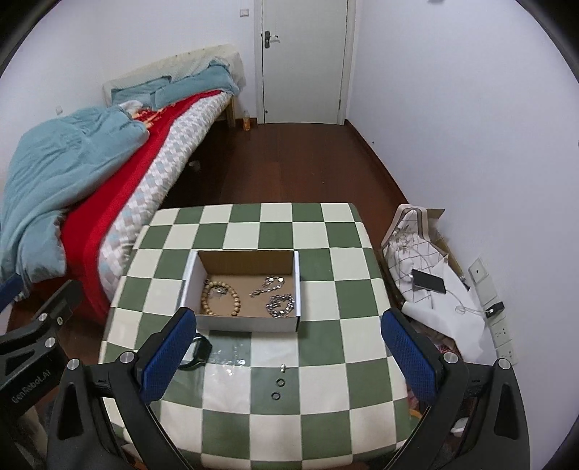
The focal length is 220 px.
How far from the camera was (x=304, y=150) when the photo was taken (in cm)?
168.6

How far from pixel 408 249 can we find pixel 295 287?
621 millimetres

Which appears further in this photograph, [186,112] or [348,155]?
[348,155]

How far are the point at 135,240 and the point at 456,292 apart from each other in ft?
3.484

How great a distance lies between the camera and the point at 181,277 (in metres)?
0.414

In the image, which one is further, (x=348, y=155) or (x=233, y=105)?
(x=233, y=105)

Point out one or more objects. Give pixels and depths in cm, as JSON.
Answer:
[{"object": "checkered table", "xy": [355, 339], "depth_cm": 34.3}]

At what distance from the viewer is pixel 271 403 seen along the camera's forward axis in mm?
274

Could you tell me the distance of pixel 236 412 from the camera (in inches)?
10.27

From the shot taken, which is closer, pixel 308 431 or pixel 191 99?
pixel 308 431

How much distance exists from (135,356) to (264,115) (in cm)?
243.9

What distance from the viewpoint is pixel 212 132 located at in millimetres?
1997

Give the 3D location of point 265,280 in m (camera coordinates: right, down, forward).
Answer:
(-0.042, 0.064, 0.414)

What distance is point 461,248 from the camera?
73.0 cm

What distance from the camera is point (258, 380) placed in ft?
0.976

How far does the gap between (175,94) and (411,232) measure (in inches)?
76.25

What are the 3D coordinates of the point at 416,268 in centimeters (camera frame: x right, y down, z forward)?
(47.1, 8.3, 72.3)

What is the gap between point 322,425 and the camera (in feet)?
0.820
